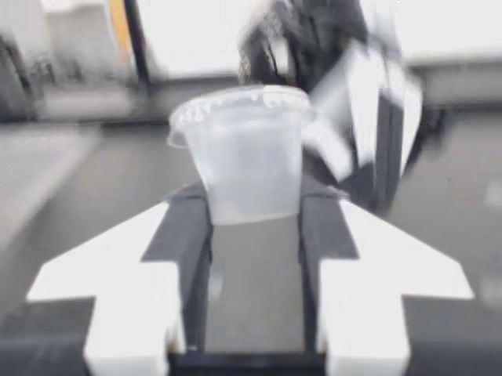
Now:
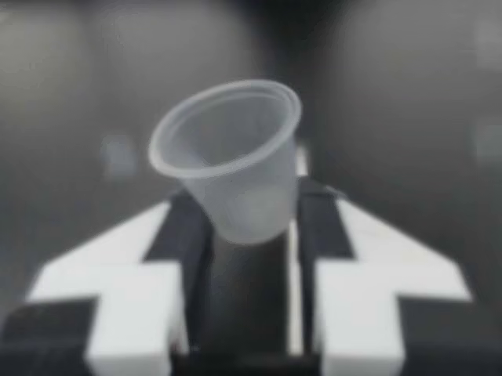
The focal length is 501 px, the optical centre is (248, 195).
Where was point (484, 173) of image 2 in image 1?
[488, 296]
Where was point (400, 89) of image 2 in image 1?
[423, 226]
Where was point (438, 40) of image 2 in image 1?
[454, 186]
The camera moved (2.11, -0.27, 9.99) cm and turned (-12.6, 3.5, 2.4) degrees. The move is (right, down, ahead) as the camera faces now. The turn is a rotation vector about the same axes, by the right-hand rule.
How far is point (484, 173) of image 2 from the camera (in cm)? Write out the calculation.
Same point in image 1: (488, 296)
Lens distortion: small
Without the rotation = (488, 296) rotated by (12.6, -3.5, -2.4) degrees = (449, 174)
Shift in x = 449 - 484 = -35 px
Pixels from centre = 449 - 248 = 201 px
Depth = (focal length * move right - pixels from centre * move ahead) / shift = (501 * 2.11 - 201 * 9.99) / (-35) = (1057.11 - 2007.99) / (-35) = -950.88 / (-35) = 27.2 cm
